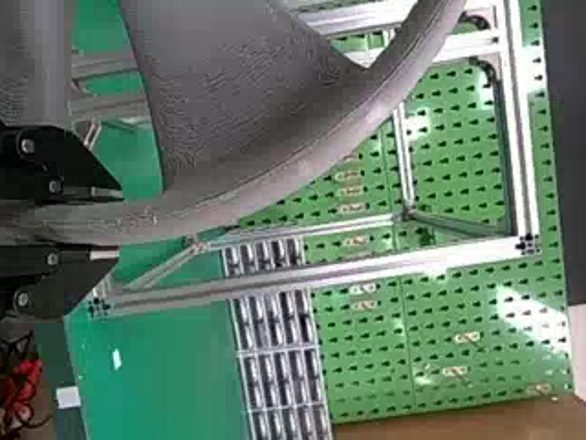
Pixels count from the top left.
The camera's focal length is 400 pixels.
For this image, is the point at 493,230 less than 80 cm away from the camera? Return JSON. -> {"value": true}
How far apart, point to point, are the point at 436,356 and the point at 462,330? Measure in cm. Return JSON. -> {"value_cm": 11.4}
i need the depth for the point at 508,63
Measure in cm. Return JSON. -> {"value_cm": 35.9}
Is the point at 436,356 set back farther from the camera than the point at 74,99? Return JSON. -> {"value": true}
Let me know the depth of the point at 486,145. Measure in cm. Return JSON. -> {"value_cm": 119.9}
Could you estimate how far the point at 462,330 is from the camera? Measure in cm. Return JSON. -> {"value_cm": 124.8}
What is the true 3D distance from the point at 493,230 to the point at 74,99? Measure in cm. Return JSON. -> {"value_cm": 45.0}
